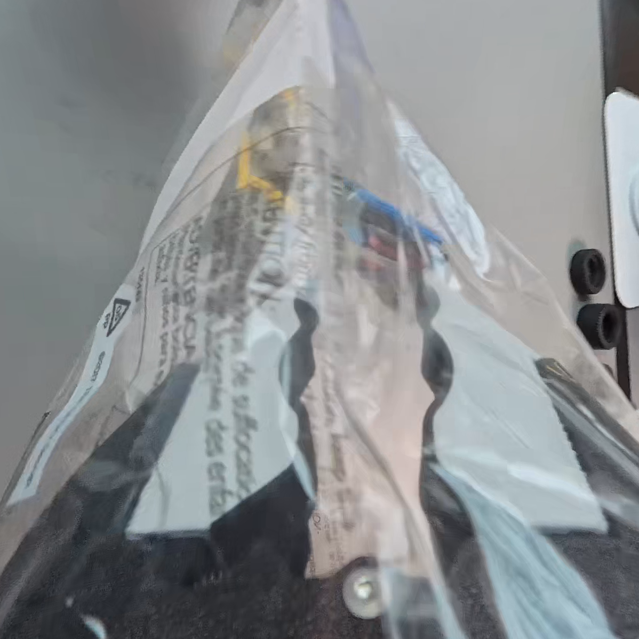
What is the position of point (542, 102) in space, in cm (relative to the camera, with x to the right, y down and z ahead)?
(19.8, -19.1, 35.1)

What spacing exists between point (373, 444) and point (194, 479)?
30 mm

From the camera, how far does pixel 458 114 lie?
11.81 inches

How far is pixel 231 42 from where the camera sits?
0.411 ft

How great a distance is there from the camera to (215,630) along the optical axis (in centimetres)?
5.0

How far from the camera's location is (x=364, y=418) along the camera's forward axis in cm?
7.9

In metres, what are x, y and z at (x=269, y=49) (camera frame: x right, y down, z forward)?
(-0.011, -0.067, 0.108)

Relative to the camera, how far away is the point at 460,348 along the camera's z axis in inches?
3.73

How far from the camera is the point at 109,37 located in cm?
19.6

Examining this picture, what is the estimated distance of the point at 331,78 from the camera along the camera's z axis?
0.361 feet

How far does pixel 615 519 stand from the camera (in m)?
0.059

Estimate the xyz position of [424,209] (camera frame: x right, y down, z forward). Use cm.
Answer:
(3.5, -3.6, 13.6)

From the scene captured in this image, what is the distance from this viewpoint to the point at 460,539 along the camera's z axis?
60mm
